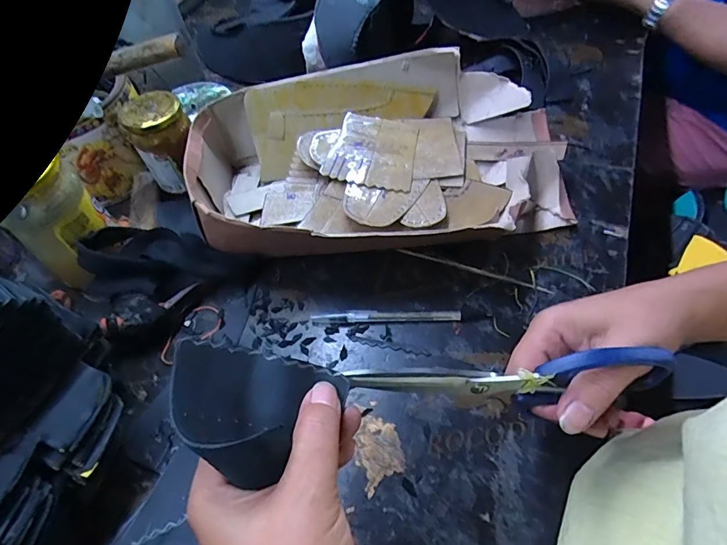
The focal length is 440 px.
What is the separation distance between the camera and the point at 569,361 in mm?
240

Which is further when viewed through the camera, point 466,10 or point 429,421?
point 466,10

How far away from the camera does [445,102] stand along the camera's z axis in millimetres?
480

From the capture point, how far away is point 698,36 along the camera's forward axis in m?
0.548

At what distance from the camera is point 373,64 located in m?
0.464

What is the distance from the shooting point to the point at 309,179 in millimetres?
463

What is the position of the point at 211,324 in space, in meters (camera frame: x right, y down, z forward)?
(-0.143, 0.049, 0.412)

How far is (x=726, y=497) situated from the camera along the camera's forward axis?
18.5 cm

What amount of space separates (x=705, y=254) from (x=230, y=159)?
1.978ft

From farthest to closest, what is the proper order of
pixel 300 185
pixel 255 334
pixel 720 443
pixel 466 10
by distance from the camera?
pixel 466 10 > pixel 300 185 > pixel 255 334 > pixel 720 443

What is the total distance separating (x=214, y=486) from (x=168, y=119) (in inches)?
14.24

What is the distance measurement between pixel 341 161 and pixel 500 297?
0.207 metres

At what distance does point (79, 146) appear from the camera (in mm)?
454

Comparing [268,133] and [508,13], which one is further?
[508,13]

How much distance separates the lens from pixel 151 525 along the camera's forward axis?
0.981 feet

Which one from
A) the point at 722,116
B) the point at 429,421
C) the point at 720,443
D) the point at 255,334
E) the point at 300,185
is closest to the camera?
the point at 720,443

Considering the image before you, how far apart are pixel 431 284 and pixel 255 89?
282mm

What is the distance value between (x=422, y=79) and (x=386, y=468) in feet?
1.272

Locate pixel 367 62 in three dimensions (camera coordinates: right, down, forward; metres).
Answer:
(0.004, -0.223, 0.463)

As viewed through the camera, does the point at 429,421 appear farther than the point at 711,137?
No

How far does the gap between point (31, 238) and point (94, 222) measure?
0.168ft

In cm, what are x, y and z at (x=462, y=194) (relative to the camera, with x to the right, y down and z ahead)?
(9.8, -7.7, 43.3)

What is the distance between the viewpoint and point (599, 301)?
27.6cm
